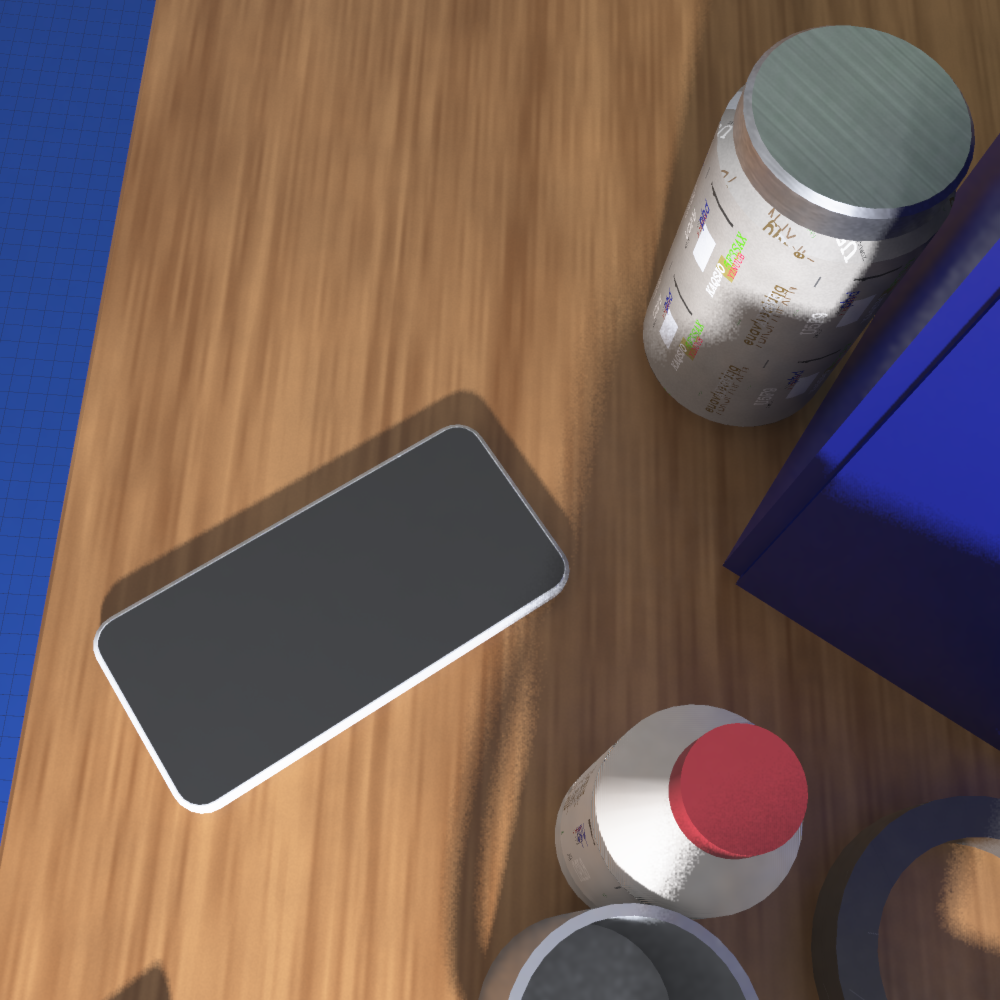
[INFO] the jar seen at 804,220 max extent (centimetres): 14.9
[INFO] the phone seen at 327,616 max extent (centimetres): 15.6
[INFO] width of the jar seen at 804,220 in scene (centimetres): 7.1
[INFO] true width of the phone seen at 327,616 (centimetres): 7.6
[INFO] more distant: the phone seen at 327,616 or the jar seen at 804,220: phone
